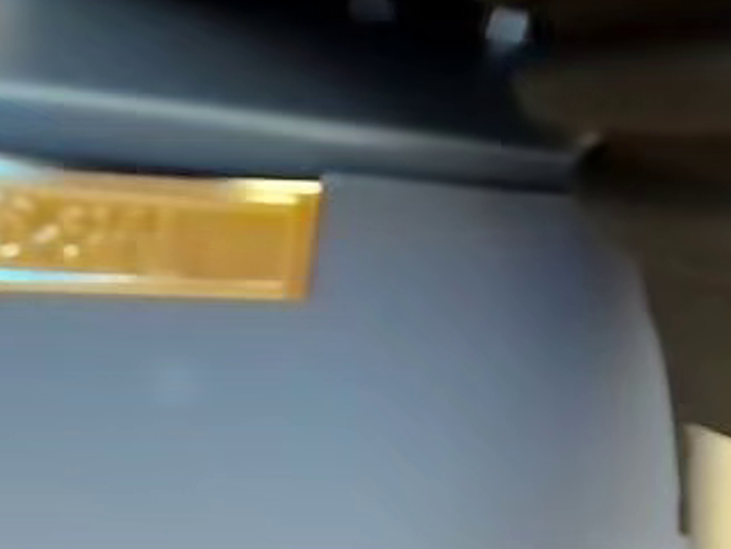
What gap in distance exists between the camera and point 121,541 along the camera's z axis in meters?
0.10

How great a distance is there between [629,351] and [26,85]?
73 mm

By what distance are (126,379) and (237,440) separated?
16mm

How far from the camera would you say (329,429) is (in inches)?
3.50

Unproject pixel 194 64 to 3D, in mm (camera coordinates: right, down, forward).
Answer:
(-17, -20, 73)

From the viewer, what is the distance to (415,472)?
0.315 ft

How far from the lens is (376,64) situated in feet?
0.27

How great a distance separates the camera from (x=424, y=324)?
8.2 cm

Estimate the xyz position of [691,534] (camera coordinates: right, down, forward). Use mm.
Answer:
(40, 32, 84)

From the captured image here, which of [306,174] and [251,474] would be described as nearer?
[306,174]

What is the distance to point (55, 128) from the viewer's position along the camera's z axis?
64mm

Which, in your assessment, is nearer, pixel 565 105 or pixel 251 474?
pixel 565 105

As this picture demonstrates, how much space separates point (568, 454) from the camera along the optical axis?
0.326 feet

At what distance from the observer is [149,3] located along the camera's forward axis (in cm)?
8.4

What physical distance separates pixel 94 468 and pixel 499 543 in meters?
0.06

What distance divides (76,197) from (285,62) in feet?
0.08
